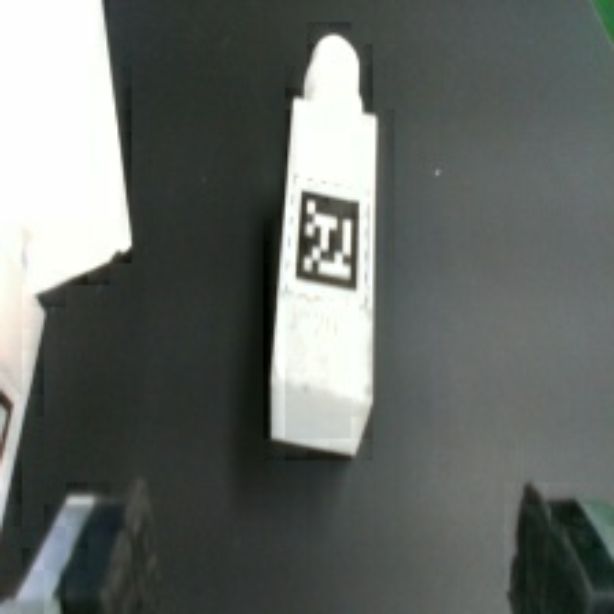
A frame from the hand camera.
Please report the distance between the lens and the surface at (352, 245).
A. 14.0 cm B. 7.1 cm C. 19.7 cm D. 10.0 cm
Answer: A
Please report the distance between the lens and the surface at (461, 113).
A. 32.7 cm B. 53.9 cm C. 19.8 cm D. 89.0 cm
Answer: C
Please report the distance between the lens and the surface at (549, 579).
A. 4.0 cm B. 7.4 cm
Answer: B
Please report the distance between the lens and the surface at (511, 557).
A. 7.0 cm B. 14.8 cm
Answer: B
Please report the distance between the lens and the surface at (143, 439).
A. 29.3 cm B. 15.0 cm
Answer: B
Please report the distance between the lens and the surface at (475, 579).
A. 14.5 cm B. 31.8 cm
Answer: A
